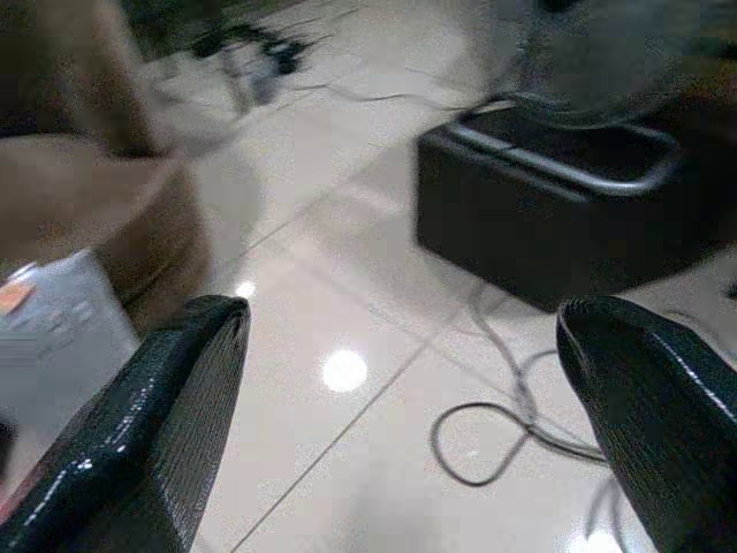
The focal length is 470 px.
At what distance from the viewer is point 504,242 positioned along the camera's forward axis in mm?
979

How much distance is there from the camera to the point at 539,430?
0.858 m

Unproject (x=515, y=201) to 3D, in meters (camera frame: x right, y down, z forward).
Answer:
(0.287, -0.137, 0.894)

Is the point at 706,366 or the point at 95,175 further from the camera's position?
the point at 95,175

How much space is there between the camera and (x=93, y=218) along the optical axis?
0.827 m

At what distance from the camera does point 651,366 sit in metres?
0.072

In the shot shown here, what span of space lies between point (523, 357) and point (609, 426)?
0.937m

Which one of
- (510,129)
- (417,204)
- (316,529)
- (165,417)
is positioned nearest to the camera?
(165,417)

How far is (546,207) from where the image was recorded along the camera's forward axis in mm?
857

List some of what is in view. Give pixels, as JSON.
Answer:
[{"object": "loose cable", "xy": [495, 426]}]

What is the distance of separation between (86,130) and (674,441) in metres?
1.093

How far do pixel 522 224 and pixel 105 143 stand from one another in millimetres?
840

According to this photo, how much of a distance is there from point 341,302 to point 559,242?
49.4 cm

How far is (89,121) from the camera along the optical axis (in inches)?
35.54

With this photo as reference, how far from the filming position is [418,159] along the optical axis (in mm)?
1012

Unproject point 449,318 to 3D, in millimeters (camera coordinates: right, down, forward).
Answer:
(187, 104, 1048)

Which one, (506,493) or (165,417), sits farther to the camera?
(506,493)

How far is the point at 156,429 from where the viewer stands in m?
0.060
